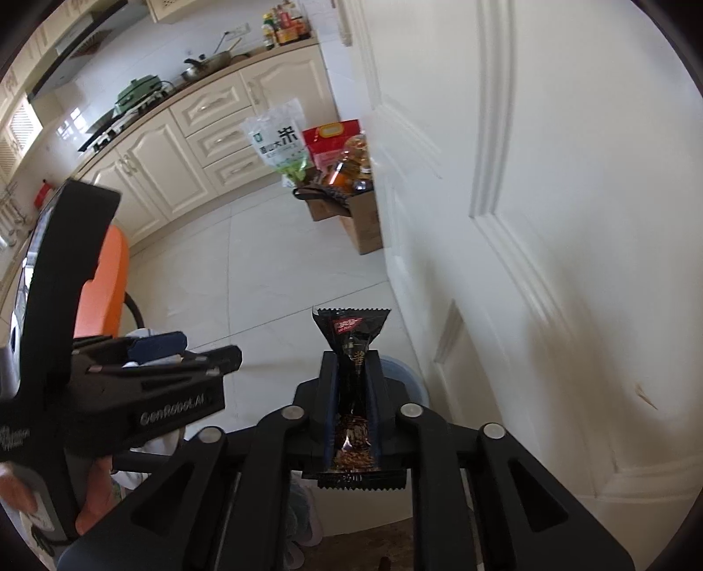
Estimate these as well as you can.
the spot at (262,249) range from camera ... 129.6 centimeters
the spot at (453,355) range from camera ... 43.8 centimeters
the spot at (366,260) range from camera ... 113.4 centimeters
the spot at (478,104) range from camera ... 14.8 centimeters
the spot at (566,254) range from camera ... 12.8 centimeters
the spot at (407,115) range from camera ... 28.4 centimeters
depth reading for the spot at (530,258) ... 16.9 centimeters
